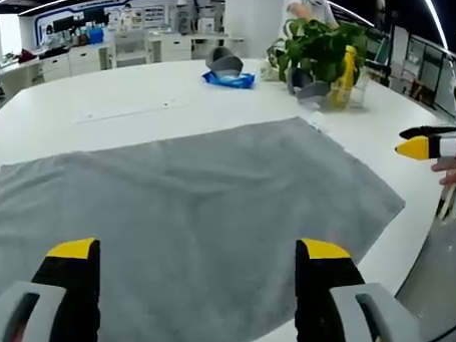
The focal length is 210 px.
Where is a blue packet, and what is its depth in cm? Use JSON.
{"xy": [244, 81], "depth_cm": 67.3}
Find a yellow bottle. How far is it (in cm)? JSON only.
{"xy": [344, 84], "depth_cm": 54.7}
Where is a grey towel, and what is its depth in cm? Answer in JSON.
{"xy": [198, 218], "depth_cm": 24.5}
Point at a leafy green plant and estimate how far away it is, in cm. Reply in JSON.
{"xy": [312, 47], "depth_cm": 57.0}
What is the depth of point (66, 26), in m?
4.030
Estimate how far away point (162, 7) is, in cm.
508.0
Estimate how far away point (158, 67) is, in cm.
92.4
